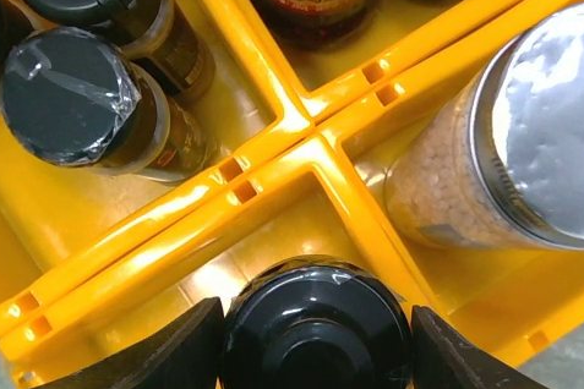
Q: How far does the small bottle at (81, 107) sit to either side of the jaws?
A: 70 mm to the left
Q: Would the hand remain short of the small bottle at (81, 107) following a 90 mm forward move along its axis?
A: No
Q: The gripper tips — how far from the dark round cap at (315, 373)?
A: 30 mm
